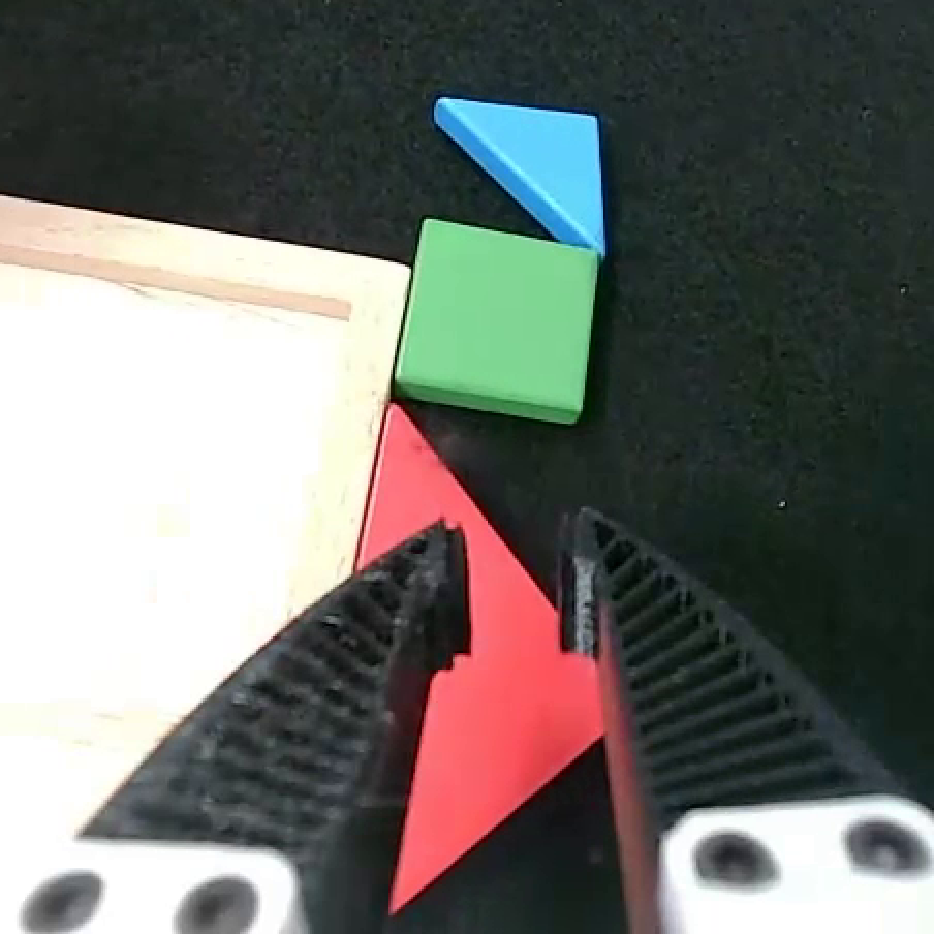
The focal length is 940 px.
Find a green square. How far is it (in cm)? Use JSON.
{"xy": [499, 321], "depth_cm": 17.7}
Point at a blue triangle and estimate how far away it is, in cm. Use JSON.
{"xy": [536, 160], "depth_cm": 19.2}
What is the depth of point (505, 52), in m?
0.211
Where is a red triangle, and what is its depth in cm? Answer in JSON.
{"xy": [482, 705], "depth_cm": 15.7}
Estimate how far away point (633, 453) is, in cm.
18.1
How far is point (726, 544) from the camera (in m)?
0.177
